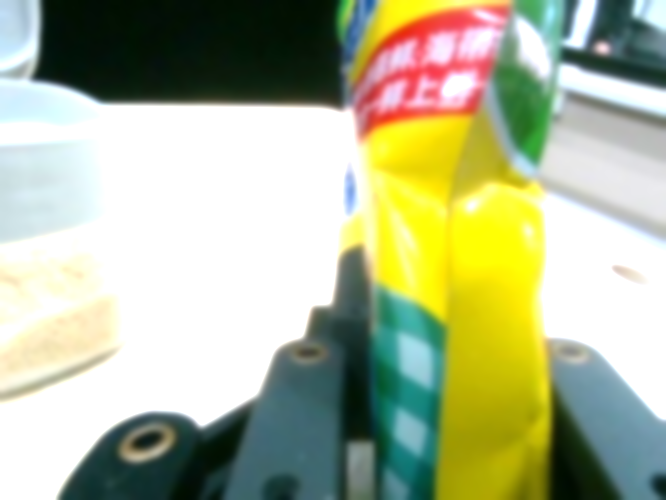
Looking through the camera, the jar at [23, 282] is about 17 cm away.
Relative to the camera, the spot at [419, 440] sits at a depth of 6 cm.
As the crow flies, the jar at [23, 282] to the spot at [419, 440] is 17 cm.
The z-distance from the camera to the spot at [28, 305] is 18 cm.
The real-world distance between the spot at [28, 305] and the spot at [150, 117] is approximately 42 cm.
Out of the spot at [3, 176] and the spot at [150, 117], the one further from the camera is the spot at [150, 117].
